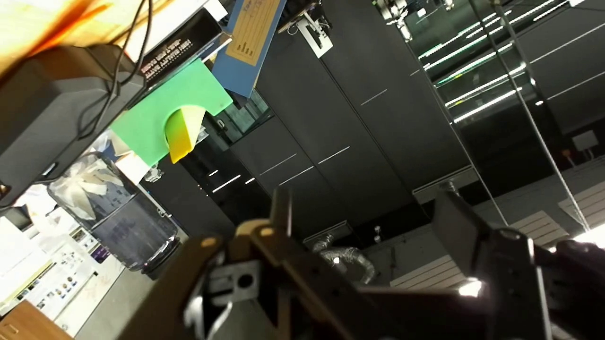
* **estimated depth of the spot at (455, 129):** 518.4 centimeters
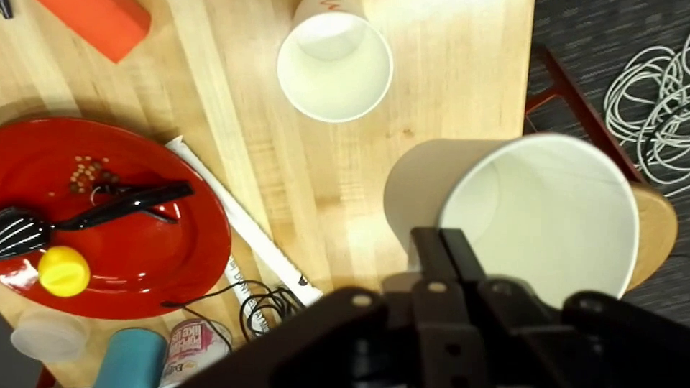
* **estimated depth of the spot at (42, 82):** 44.2 centimeters
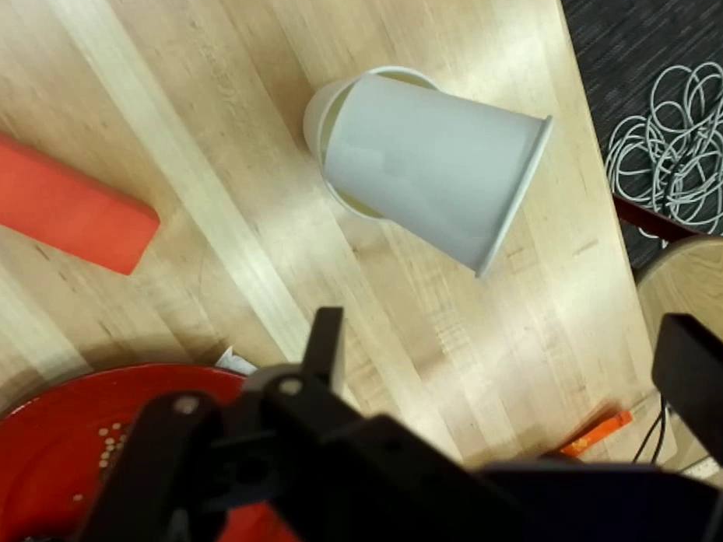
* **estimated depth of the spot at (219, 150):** 35.4 centimeters
